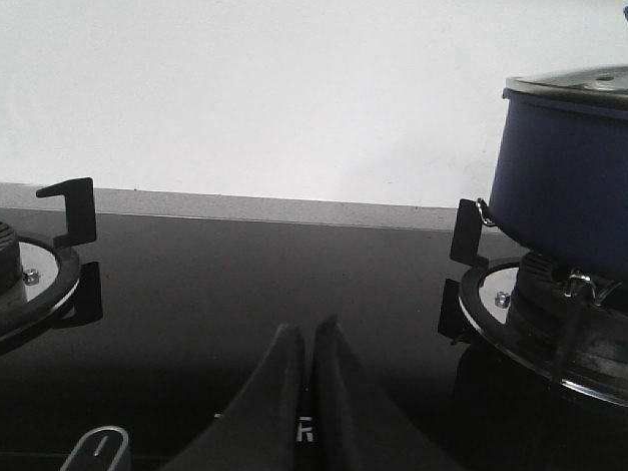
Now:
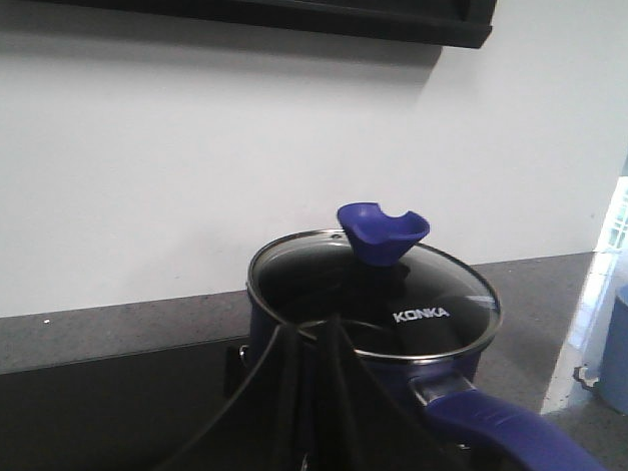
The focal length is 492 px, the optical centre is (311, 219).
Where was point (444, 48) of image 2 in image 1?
out of view
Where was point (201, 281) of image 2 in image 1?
[413, 190]
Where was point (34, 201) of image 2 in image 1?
[277, 86]
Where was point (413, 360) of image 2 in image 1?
out of view
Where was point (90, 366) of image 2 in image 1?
[311, 231]
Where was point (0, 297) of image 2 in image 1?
[238, 176]
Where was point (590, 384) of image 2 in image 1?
out of view
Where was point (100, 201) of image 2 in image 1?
[331, 92]
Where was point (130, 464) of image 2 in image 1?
[352, 294]
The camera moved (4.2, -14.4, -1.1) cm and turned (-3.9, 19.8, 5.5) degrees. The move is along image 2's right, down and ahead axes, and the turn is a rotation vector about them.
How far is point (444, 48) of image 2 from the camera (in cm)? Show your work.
In image 1: out of view, so can't triangulate
Depth by eye: about 58.9 cm
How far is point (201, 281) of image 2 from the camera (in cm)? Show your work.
In image 1: (413, 190)
Lens distortion: small
Without the rotation = (413, 190) rotated by (3.9, -19.8, -5.5) degrees = (237, 155)
Parallax in y = 155 - 281 = -126 px
Pixels from centre = 155 - 219 = -64 px
Depth = (focal length * move down - pixels from centre * move ahead) / parallax = (492 * (-14.4) - (-64) * (-1.1)) / (-126) = (-7084.8 - 70.4) / (-126) = -7155.2 / (-126) = 56.8 cm
